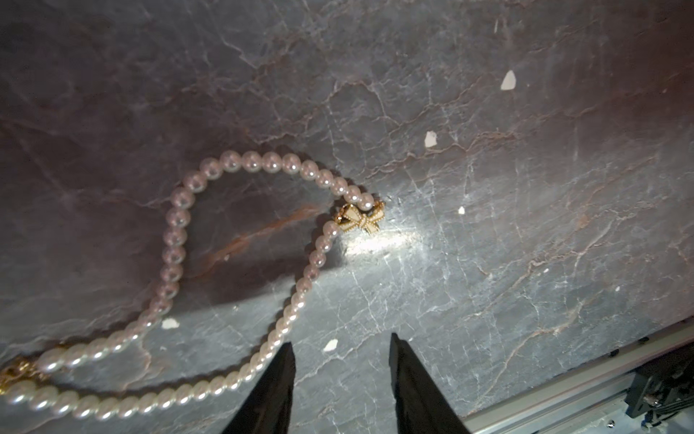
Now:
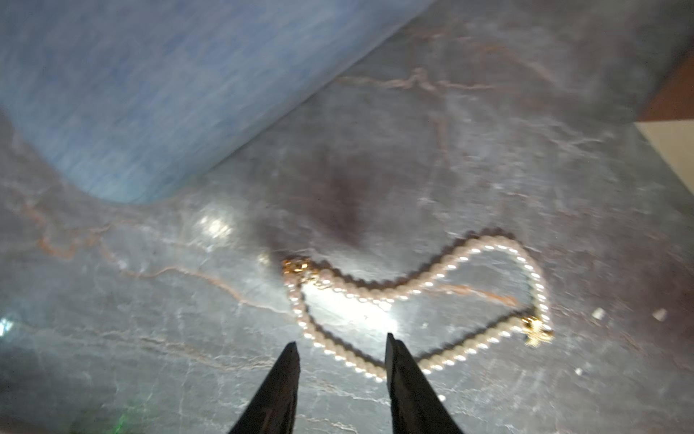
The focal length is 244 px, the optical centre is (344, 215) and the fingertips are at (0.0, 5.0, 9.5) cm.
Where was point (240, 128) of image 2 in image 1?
out of view
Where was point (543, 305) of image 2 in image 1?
[339, 188]
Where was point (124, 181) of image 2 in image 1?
out of view
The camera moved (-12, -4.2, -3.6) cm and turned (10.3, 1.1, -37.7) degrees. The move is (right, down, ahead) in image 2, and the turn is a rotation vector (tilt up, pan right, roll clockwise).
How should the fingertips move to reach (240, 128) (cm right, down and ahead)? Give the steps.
Match in image 1: out of view, so can't triangulate
Depth by eye: about 7.7 cm
Right of the camera = (x - centre x) * depth / focal length = (240 - 344) * 7.7 / 244 = -3.3 cm
Down from the camera = (y - centre y) * depth / focal length = (128 - 215) * 7.7 / 244 = -2.7 cm
From the fingertips = (right, down, depth) - fingertips = (-3.3, -2.7, 7.7) - (0.0, 5.0, 9.5) = (-3.3, -7.7, -1.8) cm
Between the fingers? no
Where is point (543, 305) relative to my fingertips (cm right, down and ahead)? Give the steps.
Match in image 1: (339, 188)
Lens distortion: small
Corrected for the turn = (339, 188) rotated by (-10.3, -1.1, 37.7) degrees = (338, 230)
Disparity in x = 338 - 543 = -205 px
Pixels from centre = 338 - 344 = -6 px
Depth = (focal length * move right - pixels from centre * move ahead) / disparity = (244 * (-12) - (-6) * (-3.6)) / (-205) = (-2928 - 21.6) / (-205) = -2949.6 / (-205) = 14.4 cm
Right of the camera: about 11.8 cm
Down from the camera: about 4.9 cm
From the fingertips = (right, down, depth) - fingertips = (11.8, 4.9, 14.4) - (0.0, 5.0, 9.5) = (11.8, -0.1, 4.9) cm
Between the fingers? no
